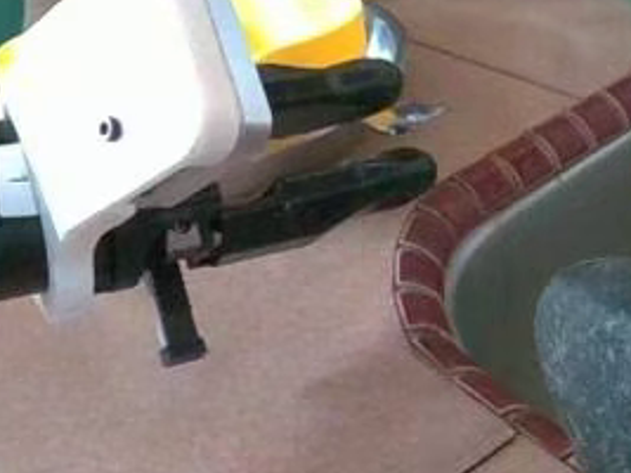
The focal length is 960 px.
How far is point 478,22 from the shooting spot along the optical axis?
0.46 meters

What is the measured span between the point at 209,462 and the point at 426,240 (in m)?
0.12

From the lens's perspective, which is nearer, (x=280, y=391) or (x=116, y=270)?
(x=116, y=270)

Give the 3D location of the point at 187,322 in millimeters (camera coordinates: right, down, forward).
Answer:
(-36, 24, 262)

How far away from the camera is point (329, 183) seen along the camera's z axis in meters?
0.27

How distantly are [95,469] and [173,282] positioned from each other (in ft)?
0.19

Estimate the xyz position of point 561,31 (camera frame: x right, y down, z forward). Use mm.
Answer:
(107, -90, 436)

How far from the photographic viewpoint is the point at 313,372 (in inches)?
11.02

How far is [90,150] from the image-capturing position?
19.8 centimetres

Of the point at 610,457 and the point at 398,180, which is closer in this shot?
the point at 610,457

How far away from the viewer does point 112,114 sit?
0.19 meters

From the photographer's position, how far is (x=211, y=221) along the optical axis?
9.59 inches

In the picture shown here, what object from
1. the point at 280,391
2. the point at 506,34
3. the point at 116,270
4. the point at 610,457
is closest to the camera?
the point at 610,457

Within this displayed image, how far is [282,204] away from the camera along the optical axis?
26.1 cm

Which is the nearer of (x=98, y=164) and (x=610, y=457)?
(x=610, y=457)

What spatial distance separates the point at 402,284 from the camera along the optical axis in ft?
1.01

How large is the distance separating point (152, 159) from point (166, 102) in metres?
0.01

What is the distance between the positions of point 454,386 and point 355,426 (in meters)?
0.03

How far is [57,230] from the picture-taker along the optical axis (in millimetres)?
208

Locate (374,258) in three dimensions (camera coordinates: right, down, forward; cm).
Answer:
(1.9, 0.7, 32.0)

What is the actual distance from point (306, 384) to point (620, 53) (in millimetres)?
222

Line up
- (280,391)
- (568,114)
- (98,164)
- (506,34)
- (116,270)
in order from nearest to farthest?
(98,164) → (116,270) → (280,391) → (568,114) → (506,34)

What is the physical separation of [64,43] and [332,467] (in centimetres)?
12.8
